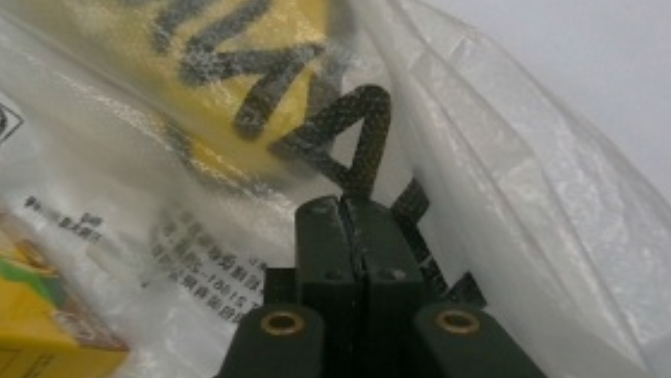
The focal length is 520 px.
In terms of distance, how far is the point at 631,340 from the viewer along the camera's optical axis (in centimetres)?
9.1

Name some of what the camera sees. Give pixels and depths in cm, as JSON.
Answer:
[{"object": "bag", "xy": [569, 214], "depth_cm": 10.0}]

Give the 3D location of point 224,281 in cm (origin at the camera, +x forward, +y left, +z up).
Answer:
(10.4, 2.3, -1.9)

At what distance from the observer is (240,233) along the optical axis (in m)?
0.106

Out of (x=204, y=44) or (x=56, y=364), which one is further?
(x=204, y=44)

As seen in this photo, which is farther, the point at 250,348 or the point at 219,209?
the point at 219,209

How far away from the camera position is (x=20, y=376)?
0.288 feet

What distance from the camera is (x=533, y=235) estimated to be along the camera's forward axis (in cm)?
9.6

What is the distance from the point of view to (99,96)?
5.03 inches

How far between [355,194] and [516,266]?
0.105 ft

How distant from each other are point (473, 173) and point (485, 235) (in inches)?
0.46

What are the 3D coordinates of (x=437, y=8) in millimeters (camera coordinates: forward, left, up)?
(152, -28, 51)

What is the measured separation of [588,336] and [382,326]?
0.131ft

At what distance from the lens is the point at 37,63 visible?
0.136 meters

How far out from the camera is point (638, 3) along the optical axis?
0.148m

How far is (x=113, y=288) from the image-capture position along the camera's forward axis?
128mm

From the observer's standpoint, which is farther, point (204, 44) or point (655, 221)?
point (204, 44)

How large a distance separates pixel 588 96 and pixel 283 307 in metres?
0.104
